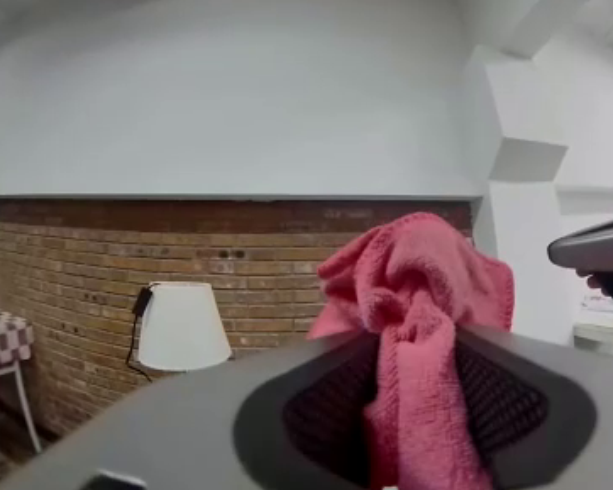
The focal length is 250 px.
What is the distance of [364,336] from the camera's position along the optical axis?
4.22 inches

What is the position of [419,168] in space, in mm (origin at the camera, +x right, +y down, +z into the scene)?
(450, -312, 938)

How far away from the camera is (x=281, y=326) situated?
1087 millimetres

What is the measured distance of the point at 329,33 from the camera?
1.013 meters

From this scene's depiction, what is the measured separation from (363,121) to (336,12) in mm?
696

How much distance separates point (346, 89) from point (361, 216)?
57.0 cm

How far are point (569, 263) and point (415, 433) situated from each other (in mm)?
175

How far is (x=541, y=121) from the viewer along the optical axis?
26.85 inches

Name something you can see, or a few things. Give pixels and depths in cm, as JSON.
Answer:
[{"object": "cloth", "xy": [422, 334], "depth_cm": 9.5}]

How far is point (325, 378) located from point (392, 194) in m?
0.951

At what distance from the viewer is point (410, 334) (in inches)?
3.87

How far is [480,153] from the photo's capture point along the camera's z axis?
0.871 m

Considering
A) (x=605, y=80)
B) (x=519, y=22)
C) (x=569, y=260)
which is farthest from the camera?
(x=605, y=80)

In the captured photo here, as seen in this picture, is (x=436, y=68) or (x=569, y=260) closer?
(x=569, y=260)

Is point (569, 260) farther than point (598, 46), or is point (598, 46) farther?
point (598, 46)

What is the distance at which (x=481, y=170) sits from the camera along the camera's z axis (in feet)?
2.871

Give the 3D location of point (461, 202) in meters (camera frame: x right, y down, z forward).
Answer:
(0.722, -0.190, 1.037)

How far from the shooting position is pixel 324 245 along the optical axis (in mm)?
1094
